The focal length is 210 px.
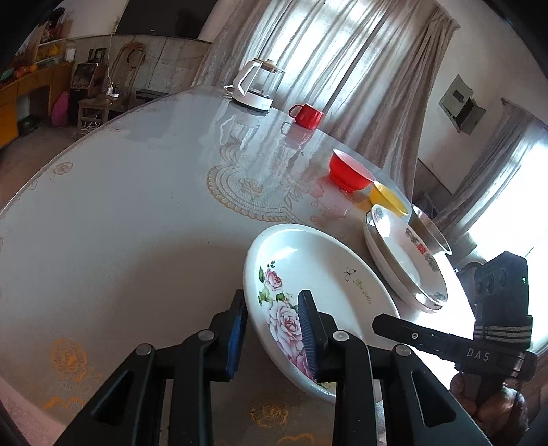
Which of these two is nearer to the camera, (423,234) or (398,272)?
(398,272)

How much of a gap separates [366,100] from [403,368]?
203.6 cm

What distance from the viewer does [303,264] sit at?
0.17 meters

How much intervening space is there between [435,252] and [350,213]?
300 millimetres

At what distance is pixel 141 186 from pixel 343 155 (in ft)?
1.38

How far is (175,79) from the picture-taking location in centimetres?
136.4

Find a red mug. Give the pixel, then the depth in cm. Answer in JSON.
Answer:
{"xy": [307, 115], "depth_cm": 66.1}

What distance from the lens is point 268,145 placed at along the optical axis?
389mm

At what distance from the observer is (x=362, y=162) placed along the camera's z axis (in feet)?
2.53

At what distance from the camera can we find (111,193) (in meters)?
0.15

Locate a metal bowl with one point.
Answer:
[428,230]

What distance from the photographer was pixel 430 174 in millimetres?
2109

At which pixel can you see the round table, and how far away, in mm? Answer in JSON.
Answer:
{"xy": [137, 223], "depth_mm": 147}

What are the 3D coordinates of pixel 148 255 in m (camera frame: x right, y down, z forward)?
(-0.091, 0.012, 0.136)

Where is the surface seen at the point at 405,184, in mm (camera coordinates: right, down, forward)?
(1390, -573, 1818)

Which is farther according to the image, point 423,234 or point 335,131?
point 335,131

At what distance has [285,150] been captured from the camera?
0.41 metres

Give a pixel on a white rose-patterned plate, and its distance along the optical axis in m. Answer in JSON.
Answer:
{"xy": [325, 261], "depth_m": 0.184}

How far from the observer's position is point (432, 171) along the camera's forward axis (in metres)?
2.08

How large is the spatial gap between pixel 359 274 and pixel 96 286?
0.705 ft

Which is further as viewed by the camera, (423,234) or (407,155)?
(407,155)
